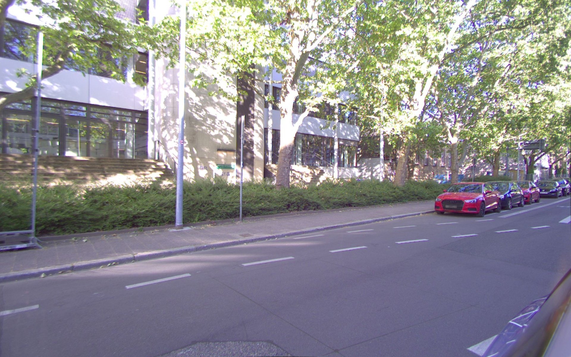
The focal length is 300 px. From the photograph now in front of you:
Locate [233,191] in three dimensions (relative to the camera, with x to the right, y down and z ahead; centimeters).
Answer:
(-171, 56, 1059)

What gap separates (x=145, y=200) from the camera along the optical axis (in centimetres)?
829

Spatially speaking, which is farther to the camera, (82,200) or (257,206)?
(257,206)

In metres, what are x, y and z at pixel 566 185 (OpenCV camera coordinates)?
(26.52, 0.91, 27.51)

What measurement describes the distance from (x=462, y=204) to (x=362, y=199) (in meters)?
3.99

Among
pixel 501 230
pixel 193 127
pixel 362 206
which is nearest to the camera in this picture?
pixel 501 230

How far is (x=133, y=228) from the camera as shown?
7.41 m

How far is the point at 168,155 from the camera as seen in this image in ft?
54.6

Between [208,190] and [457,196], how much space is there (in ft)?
33.1

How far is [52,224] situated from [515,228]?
40.9 feet

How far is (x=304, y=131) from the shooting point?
29.0 metres

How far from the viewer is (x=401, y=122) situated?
1730 cm

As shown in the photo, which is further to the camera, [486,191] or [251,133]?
[251,133]

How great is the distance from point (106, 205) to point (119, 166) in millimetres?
7349

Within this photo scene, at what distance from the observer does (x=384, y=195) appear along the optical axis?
15093 millimetres

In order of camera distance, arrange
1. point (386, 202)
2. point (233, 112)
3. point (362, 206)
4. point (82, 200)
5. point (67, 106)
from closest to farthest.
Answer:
point (82, 200) → point (362, 206) → point (386, 202) → point (233, 112) → point (67, 106)

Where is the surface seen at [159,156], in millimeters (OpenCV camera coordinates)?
(-7017, -1038, 16953)

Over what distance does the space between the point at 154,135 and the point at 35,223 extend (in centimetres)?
1196

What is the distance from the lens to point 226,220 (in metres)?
9.09

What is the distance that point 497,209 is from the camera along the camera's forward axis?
45.7ft

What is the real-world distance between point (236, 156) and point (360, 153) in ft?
96.8

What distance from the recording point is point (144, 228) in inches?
299

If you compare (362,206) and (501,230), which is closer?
(501,230)
